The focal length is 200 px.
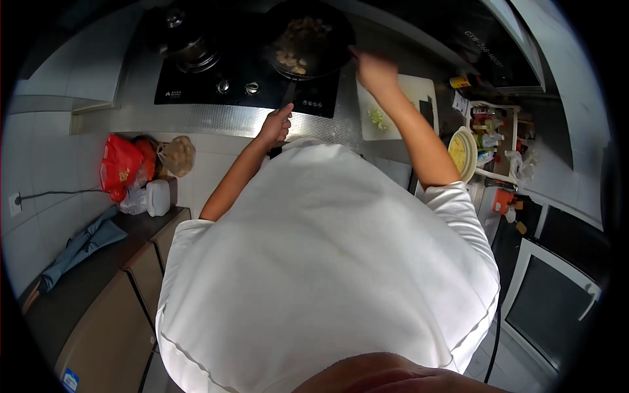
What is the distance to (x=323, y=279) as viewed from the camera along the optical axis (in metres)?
0.20

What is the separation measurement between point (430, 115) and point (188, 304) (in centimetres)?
102.8

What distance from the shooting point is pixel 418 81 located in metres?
0.70

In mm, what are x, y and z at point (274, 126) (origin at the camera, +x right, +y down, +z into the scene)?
(-83, -167, 485)

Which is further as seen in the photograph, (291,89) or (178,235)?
(291,89)

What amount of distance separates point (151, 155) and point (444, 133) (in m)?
1.73

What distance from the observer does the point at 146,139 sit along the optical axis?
1.02 meters

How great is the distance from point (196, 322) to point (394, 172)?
115.6 centimetres

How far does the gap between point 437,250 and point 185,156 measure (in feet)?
5.03

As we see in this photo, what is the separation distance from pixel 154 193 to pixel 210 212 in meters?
1.04

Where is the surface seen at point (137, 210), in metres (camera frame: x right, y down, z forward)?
(-1.181, 0.121, 1.031)

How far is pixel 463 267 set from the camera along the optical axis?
17.8 centimetres

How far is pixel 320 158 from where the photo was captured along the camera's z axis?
0.39 m

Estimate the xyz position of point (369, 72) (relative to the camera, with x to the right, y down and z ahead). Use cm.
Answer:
(12.3, -23.8, 33.7)

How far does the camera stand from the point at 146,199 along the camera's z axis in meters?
1.07

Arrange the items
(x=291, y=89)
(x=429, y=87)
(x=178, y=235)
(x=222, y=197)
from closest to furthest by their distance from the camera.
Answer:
(x=178, y=235)
(x=222, y=197)
(x=291, y=89)
(x=429, y=87)

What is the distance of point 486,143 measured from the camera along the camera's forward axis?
702 millimetres

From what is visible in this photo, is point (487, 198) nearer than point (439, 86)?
No

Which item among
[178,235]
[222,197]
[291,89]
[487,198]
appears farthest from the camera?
[487,198]

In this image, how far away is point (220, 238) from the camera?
25.8 cm

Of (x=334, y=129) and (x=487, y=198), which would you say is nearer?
(x=334, y=129)

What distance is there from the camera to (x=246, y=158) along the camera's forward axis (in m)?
0.45

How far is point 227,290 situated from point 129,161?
1313 millimetres
